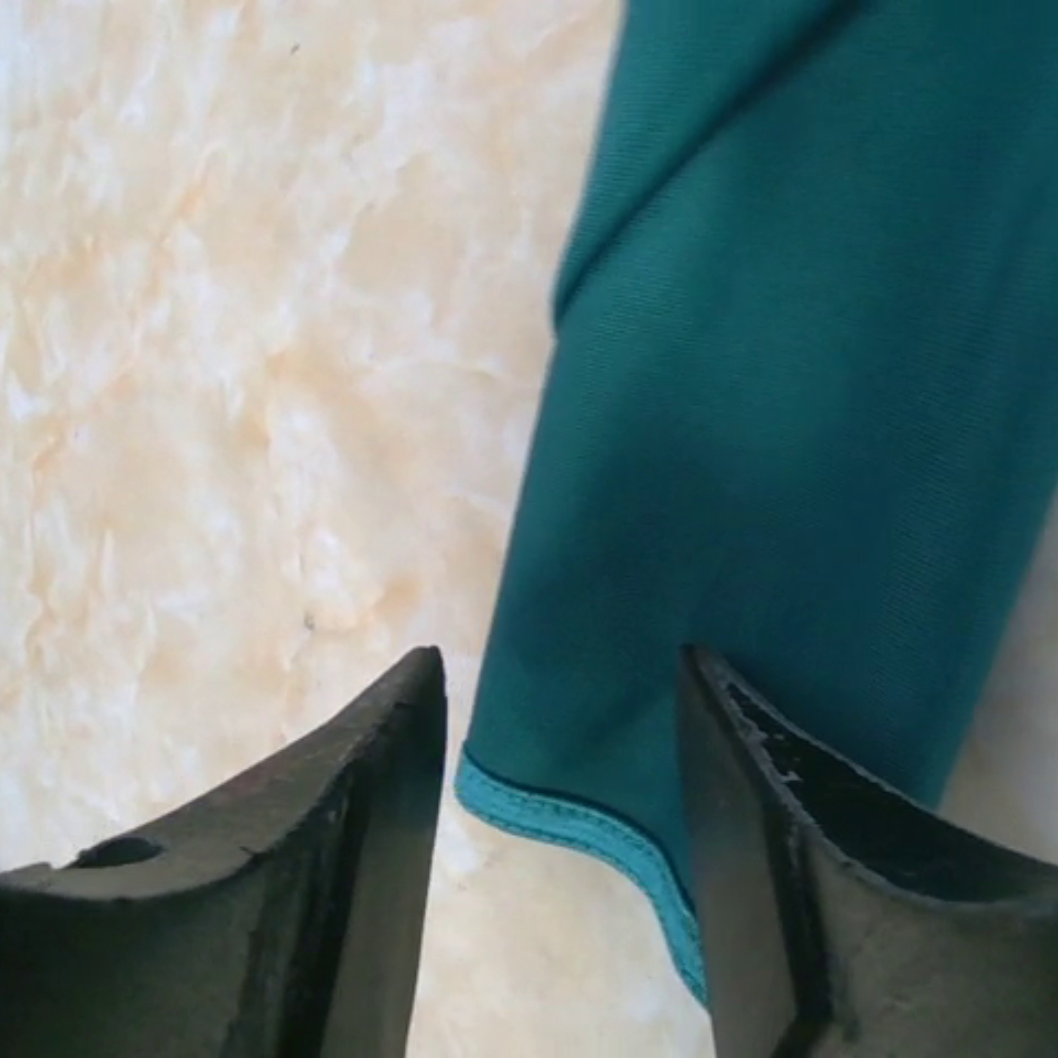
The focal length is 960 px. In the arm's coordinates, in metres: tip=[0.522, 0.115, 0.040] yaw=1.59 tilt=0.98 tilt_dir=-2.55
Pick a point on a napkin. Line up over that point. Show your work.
Napkin: pixel (845, 375)
Going straight down, the gripper lands at: (578, 662)
Error right in the picture ≈ 0.042 m
Error up in the picture ≈ 0.043 m
Picture right, in the arm's axes = (cos(yaw), sin(yaw)) = (cos(1.59), sin(1.59)) = (-0.019, 1.000)
Picture up, in the arm's axes = (-sin(yaw), cos(yaw)) = (-1.000, -0.019)
Move = error right × picture right + error up × picture up = 0.042 × (-0.019, 1.000) + 0.043 × (-1.000, -0.019) = (-0.044, 0.041) m
Goal = tip + move = (0.522, 0.115) + (-0.044, 0.041) = (0.478, 0.156) m
Distance to move = √((-0.044)² + 0.041²) = 0.060 m
Lined up before the move (within 0.02 m)? 0.060 ≥ 0.02, so no
